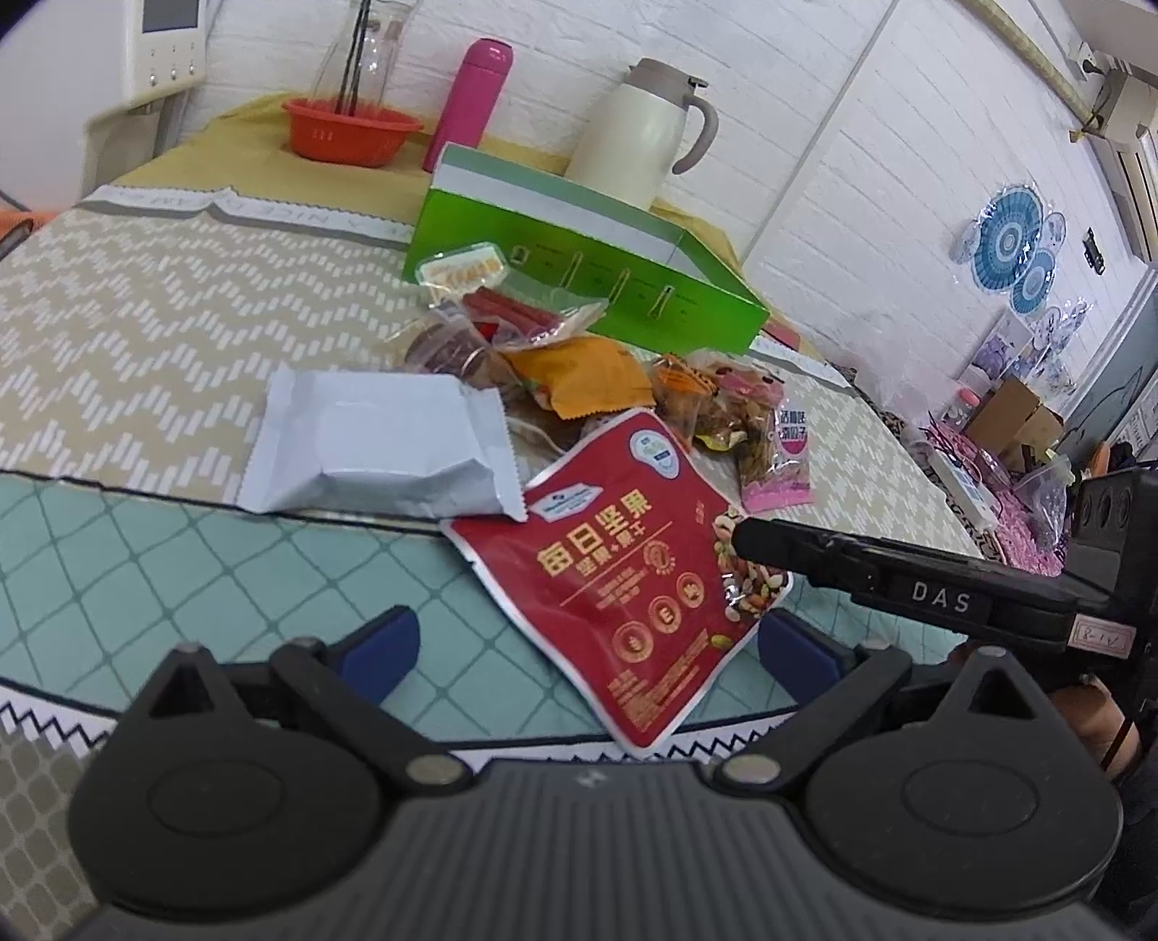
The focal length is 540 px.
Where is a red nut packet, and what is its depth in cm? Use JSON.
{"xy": [622, 558], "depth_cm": 20.0}
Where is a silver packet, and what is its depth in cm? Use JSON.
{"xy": [375, 447], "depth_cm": 17.7}
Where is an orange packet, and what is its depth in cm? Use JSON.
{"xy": [585, 376], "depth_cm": 24.5}
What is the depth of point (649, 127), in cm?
58.9
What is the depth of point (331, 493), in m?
0.170
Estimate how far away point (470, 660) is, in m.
0.165
